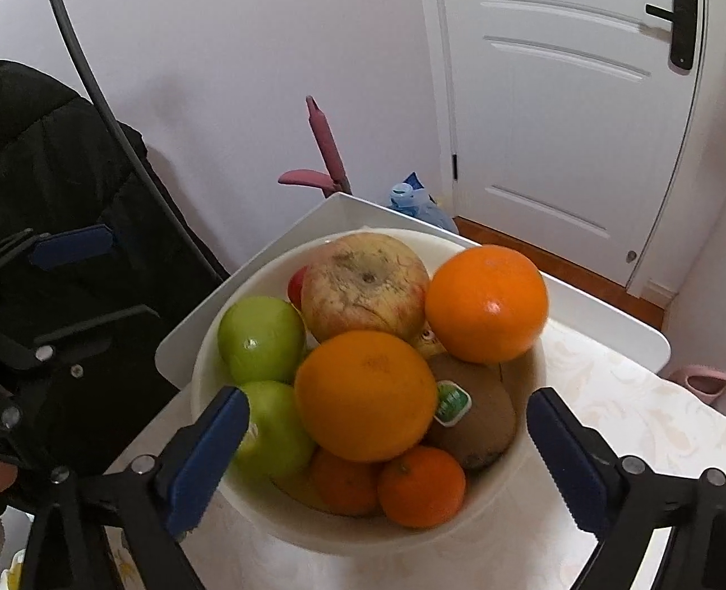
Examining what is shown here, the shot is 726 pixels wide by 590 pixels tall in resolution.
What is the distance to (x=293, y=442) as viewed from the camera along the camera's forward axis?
0.470ft

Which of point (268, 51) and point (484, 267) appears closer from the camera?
point (484, 267)

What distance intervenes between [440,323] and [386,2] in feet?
3.167

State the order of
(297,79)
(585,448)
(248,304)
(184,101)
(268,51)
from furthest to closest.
(297,79) → (268,51) → (184,101) → (248,304) → (585,448)

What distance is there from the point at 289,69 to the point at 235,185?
0.285 m

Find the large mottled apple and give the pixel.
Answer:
(365, 286)

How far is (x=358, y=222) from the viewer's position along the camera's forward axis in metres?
0.279

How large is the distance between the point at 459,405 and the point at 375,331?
1.94 inches

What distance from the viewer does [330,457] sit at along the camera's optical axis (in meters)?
0.143

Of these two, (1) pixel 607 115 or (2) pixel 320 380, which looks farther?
(1) pixel 607 115

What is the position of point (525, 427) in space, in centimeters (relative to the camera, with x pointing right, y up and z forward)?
(7.4, -6.1, 13.7)

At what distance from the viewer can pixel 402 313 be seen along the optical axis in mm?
167

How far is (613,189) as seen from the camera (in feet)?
2.657

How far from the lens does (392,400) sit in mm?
122

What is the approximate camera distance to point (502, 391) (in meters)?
0.146

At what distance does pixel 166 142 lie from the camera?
51.6 cm

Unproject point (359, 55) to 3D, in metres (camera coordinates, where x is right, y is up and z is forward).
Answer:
(-0.020, 0.616, 0.731)

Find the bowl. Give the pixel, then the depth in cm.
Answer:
(204, 361), 19.6 cm

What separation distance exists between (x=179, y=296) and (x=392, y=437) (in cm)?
47.6

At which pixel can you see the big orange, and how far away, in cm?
(365, 396), 12.3 cm
